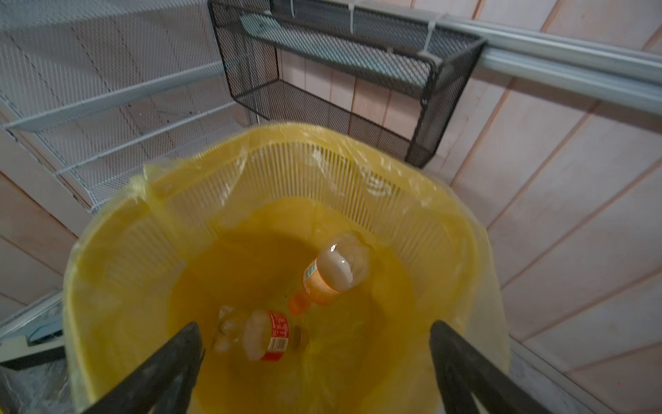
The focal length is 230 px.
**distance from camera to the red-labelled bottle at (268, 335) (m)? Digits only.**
0.303

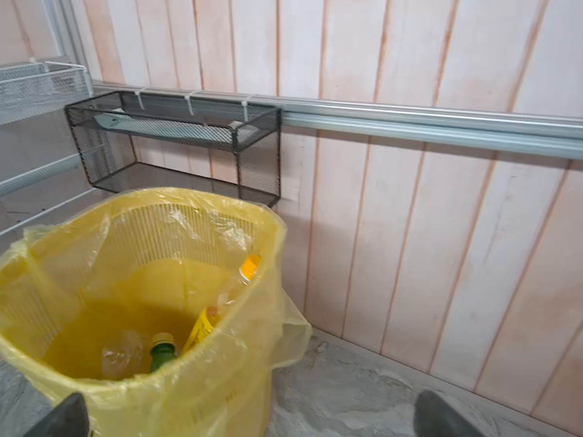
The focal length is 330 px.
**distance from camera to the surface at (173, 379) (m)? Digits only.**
0.196

